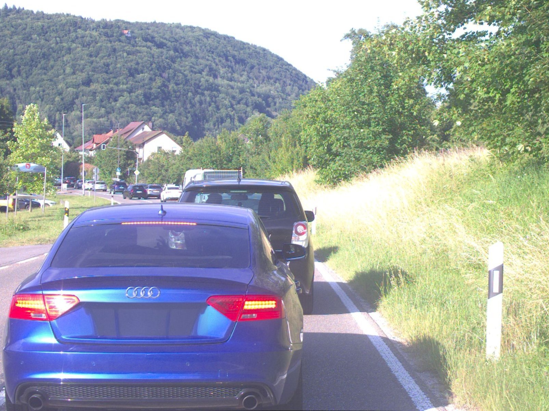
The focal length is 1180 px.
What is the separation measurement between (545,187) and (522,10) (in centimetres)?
376

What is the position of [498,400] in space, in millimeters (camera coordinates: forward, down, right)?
(7904, 1309, 1508)

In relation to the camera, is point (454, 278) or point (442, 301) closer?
point (442, 301)

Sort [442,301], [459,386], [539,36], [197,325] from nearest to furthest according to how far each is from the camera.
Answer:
[197,325] → [459,386] → [442,301] → [539,36]

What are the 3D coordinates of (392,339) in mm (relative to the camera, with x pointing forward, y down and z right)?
(11936, 1353, 1197)

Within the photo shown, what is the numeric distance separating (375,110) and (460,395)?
156ft

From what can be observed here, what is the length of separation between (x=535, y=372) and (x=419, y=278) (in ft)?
26.3

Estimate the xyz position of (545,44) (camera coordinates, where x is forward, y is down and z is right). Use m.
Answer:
(23.73, -3.25, 5.50)

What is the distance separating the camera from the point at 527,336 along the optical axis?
1004 cm

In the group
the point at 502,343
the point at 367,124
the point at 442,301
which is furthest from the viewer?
the point at 367,124

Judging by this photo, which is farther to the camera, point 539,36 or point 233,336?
point 539,36

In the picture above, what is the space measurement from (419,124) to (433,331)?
154 feet

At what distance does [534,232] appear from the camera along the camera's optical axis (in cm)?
2057

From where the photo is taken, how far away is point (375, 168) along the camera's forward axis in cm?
5776

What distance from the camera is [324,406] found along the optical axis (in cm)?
815

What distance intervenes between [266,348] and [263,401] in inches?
11.3

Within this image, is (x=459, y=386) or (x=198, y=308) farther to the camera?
(x=459, y=386)

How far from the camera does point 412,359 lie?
35.0 ft

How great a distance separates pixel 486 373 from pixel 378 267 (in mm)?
10175

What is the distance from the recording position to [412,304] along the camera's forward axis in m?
13.5

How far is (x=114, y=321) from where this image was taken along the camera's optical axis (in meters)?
6.50

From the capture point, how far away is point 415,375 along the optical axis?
31.5ft

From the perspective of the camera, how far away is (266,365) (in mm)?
6494
